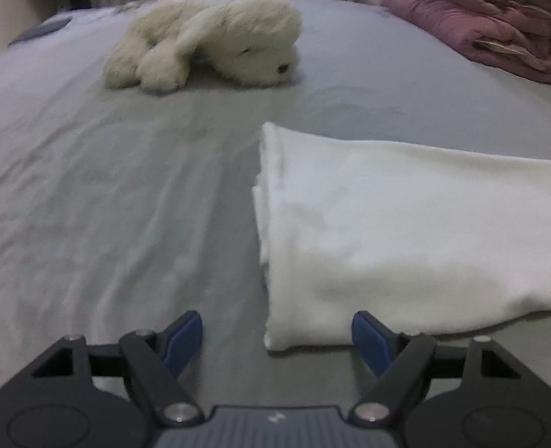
In camera coordinates, pixel (420, 82) has a depth of 447 mm.
From where the picture was taken, pixel (372, 229) is about 188 mm away.
The z-distance from the camera to pixel (235, 56) is 352 mm.
The direct distance between pixel (372, 229) and pixel (235, 56) works out to 280 mm.
The z-distance from the camera to pixel (249, 18) is 318 mm.
